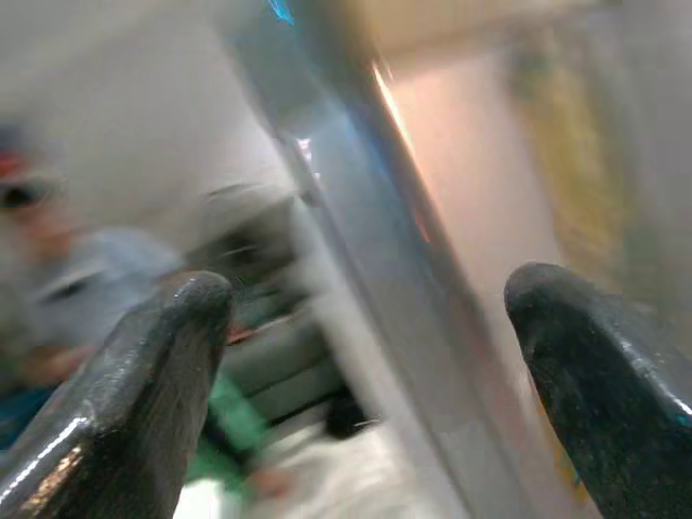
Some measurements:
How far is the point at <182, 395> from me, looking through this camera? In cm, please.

~7.2 centimetres

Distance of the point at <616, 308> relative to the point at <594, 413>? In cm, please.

~1.8 centimetres

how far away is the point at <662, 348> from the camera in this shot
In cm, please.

~6.4 centimetres

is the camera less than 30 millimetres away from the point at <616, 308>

no

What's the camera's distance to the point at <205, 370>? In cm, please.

~8.4 centimetres

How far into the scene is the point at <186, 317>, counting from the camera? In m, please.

~0.074 metres

